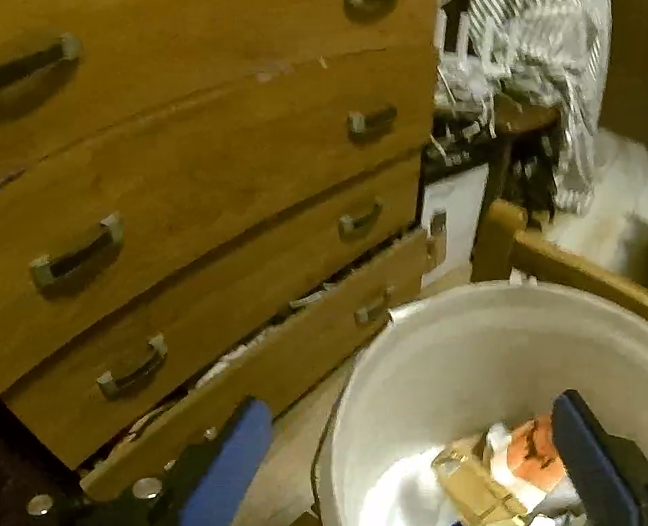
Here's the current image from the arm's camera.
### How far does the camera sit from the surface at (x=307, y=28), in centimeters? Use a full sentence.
Seen from the camera, the surface at (x=307, y=28) lies at a depth of 45.9 centimeters.

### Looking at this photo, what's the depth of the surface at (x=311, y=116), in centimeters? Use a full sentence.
Seen from the camera, the surface at (x=311, y=116) lies at a depth of 52.5 centimeters.

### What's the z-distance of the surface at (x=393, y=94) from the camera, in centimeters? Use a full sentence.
In this image, the depth of the surface at (x=393, y=94) is roughly 61.5 centimeters.

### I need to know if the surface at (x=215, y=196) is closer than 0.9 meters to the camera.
yes

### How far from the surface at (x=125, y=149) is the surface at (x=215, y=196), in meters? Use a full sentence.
The actual distance between the surface at (x=215, y=196) and the surface at (x=125, y=149) is close to 0.132 meters.

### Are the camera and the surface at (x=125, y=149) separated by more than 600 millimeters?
no

